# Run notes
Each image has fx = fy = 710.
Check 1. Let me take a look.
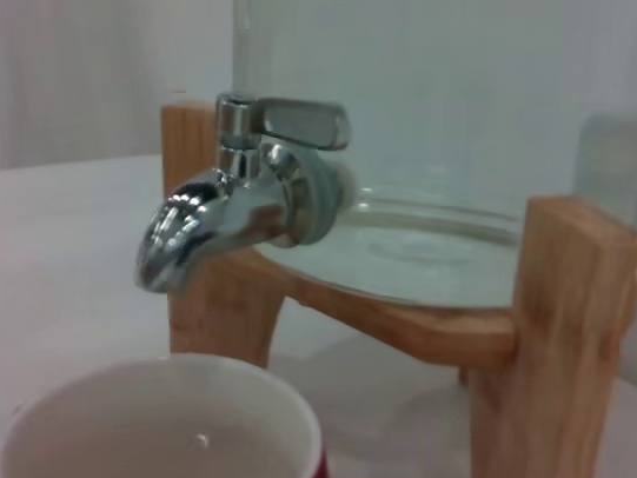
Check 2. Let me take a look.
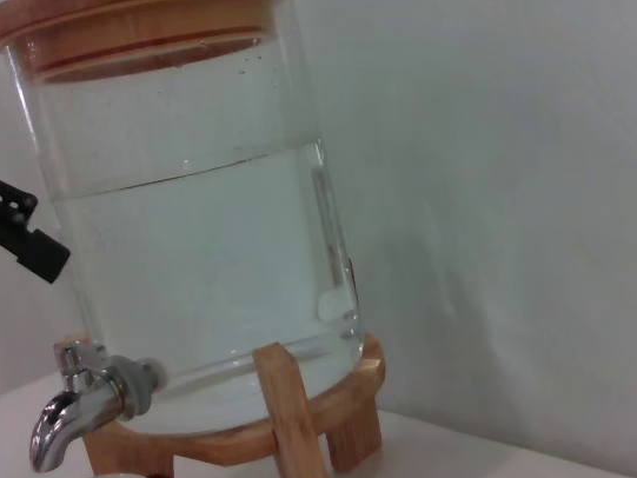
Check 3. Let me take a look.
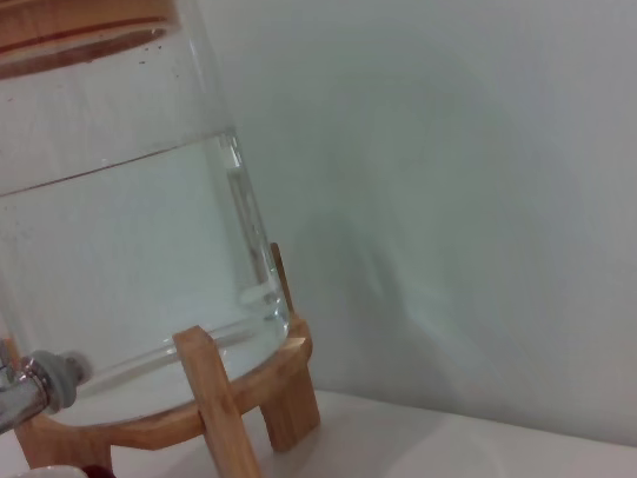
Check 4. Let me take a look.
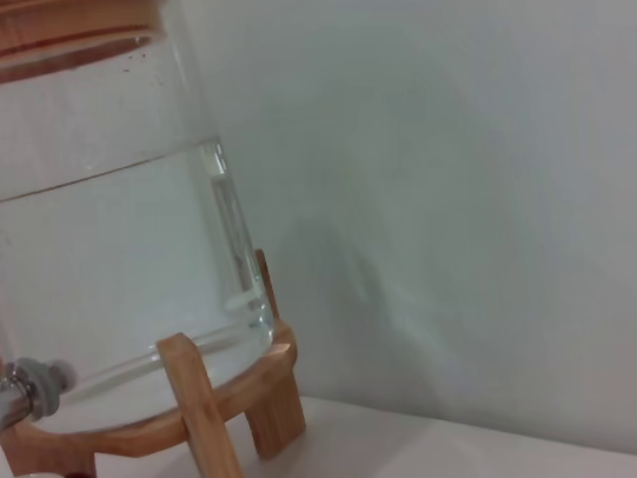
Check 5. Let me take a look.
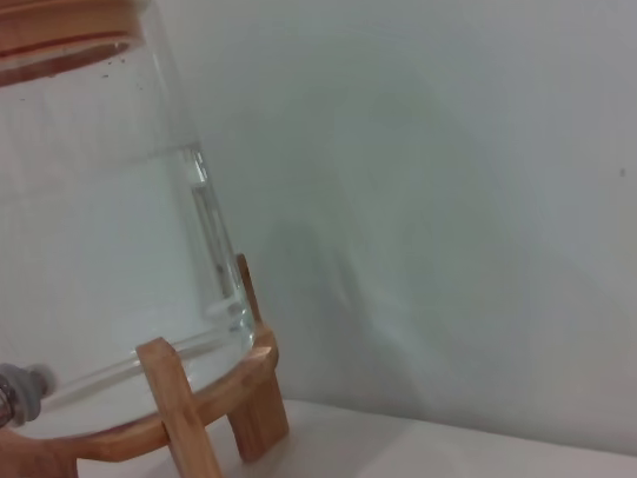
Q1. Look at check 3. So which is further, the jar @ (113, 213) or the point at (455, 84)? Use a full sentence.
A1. Between the jar @ (113, 213) and the point at (455, 84), the one lying at greater depth is the point at (455, 84).

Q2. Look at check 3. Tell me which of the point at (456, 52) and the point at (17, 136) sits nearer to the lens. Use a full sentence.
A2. Of the point at (456, 52) and the point at (17, 136), the lower depth value goes to the point at (17, 136).

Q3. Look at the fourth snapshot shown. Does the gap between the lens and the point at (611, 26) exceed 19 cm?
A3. yes

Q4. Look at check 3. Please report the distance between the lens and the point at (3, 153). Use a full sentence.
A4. The point at (3, 153) is at a depth of 34.6 cm.

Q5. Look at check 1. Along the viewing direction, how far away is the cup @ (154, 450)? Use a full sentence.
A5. The z-distance from the camera to the cup @ (154, 450) is 21.7 cm.

